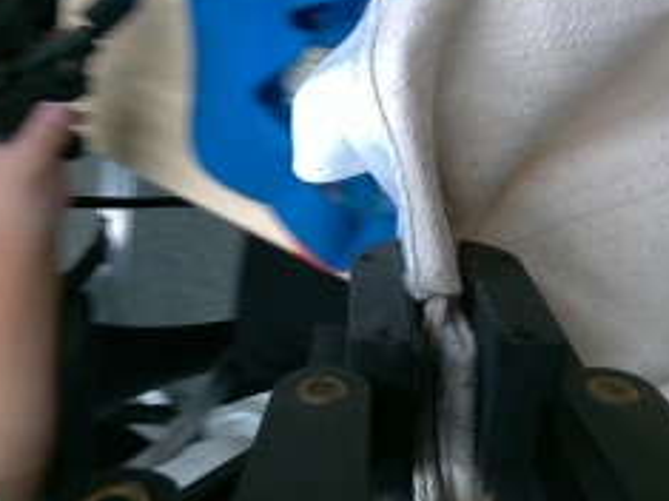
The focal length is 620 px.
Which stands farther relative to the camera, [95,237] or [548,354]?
[95,237]

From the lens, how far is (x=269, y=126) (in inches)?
15.27

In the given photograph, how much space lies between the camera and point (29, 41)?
411 mm

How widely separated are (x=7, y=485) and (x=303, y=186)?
1.027ft

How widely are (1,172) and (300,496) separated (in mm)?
406

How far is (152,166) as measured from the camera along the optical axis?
0.493 meters

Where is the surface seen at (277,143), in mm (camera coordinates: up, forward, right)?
(66, 384, -34)

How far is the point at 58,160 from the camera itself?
42.8 centimetres

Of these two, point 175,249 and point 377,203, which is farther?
point 175,249

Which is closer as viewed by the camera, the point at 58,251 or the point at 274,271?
the point at 58,251

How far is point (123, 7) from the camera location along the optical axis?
0.391m

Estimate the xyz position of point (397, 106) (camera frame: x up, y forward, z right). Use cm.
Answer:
(2.0, 8.8, 0.9)

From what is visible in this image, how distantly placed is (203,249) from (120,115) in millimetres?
890

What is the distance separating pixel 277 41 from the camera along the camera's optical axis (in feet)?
1.264

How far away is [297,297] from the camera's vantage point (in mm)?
544

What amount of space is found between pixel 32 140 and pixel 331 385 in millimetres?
379

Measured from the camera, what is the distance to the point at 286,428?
0.213 feet
